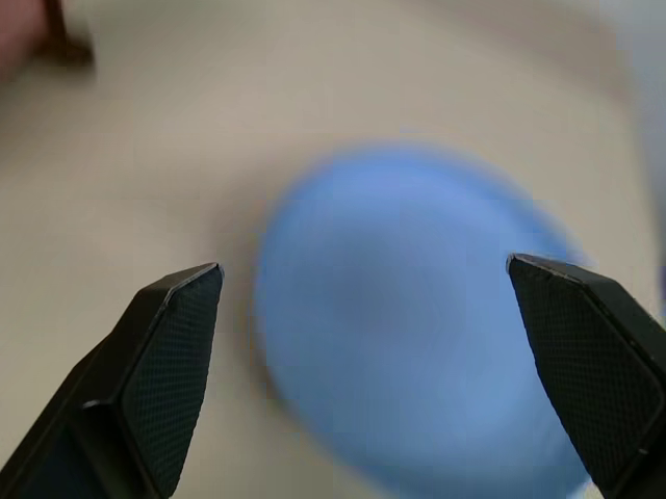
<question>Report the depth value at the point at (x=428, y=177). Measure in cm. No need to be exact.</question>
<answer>26 cm</answer>
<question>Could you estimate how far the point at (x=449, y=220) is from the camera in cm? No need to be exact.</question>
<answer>25 cm</answer>
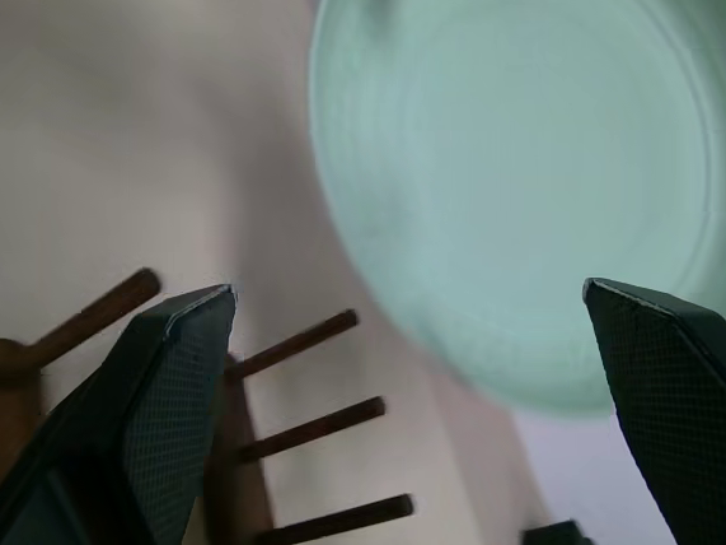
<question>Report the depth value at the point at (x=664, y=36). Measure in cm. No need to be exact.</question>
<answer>21 cm</answer>
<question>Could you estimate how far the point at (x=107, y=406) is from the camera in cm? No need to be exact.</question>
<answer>6 cm</answer>
